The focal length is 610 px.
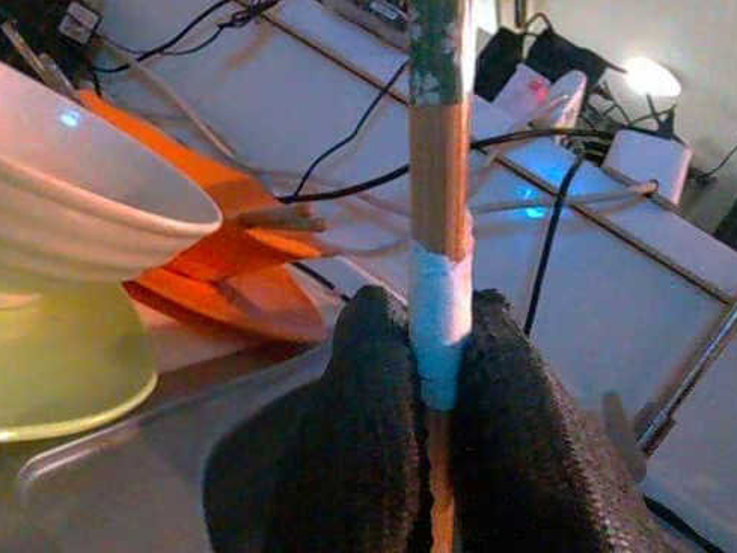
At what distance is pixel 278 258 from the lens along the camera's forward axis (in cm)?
36.2

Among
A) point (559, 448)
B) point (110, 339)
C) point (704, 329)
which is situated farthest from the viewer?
point (704, 329)

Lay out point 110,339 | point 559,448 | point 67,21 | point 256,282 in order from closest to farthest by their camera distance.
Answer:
point 559,448 < point 110,339 < point 256,282 < point 67,21

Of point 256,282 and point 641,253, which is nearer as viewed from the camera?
point 256,282

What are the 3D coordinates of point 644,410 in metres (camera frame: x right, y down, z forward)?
(0.222, 0.108, 0.483)

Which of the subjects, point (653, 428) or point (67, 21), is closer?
point (653, 428)

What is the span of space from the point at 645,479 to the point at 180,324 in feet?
1.399

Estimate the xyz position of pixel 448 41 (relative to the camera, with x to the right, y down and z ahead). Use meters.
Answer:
(0.009, -0.028, 0.070)

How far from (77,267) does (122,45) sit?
1.838ft

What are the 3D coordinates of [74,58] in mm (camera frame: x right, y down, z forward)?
(-301, -224, 616)

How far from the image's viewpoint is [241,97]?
2.009 feet

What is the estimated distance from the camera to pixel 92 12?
60.6cm

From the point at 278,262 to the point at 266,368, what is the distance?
72mm

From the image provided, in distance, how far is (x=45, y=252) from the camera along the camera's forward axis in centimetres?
17.0

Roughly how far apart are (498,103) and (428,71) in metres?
0.557

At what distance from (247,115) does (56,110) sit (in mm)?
357

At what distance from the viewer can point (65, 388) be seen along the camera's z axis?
182mm

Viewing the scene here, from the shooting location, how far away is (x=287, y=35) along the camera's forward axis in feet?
1.966

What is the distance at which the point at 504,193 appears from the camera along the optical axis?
54.9 cm

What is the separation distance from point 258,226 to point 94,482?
0.164 meters

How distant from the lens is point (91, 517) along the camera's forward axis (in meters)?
0.166

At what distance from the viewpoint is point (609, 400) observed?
0.456 meters

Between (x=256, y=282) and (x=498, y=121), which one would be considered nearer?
(x=256, y=282)
